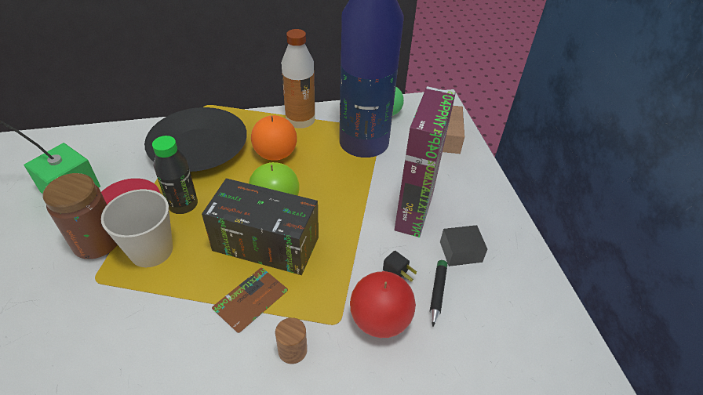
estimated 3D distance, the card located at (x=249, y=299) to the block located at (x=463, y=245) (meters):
0.296
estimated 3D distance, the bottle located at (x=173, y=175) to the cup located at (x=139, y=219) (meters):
0.077
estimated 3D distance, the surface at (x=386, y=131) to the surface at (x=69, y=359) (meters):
0.547
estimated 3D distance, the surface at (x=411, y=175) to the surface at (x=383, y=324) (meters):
0.196
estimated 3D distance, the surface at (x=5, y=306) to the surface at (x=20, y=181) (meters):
0.237
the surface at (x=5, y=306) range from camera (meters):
0.629
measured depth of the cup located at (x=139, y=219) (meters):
0.687
